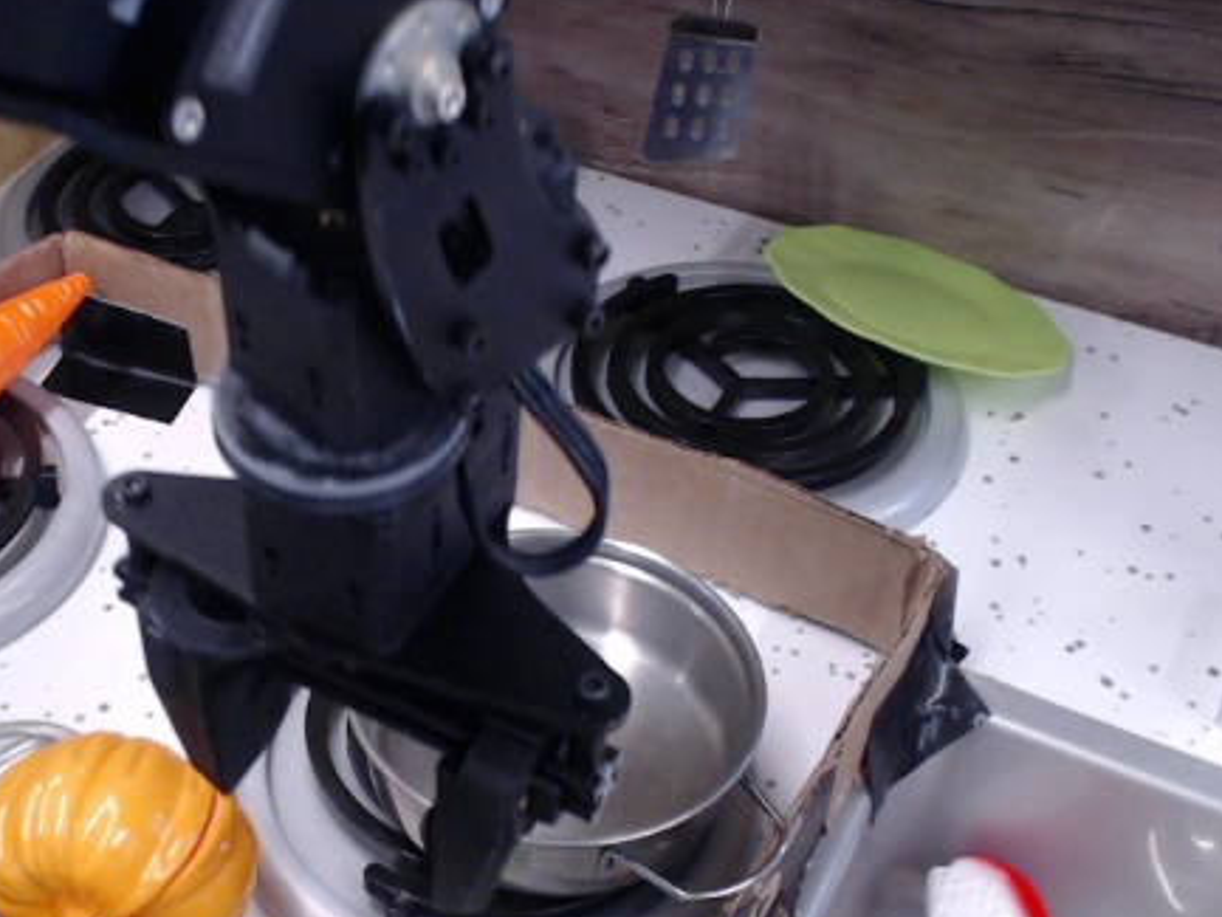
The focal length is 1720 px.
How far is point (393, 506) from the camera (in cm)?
25.7
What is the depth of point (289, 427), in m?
0.254
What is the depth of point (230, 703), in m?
0.331
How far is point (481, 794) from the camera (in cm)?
28.7
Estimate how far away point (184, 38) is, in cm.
17.9
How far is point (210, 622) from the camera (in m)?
0.312
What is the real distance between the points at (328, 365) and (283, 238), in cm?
1.8
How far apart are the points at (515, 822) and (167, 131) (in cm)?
14.9
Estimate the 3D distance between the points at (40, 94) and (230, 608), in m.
0.149
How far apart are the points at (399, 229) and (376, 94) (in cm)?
2.0
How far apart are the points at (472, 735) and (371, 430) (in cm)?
7.1
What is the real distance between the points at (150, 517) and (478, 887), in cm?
8.9
